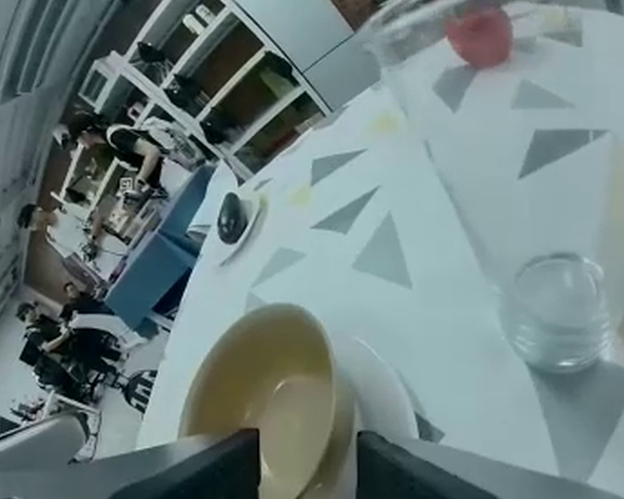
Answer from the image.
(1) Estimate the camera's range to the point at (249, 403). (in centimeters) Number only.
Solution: 15.8
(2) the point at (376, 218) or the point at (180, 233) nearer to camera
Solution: point at (376, 218)
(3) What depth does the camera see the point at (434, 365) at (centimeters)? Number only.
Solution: 12.2
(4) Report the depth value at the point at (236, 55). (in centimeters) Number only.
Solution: 239.5
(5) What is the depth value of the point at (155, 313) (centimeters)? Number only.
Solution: 151.4
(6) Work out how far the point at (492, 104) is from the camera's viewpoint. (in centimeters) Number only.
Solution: 22.2
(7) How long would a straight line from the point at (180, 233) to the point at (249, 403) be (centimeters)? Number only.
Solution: 110.7
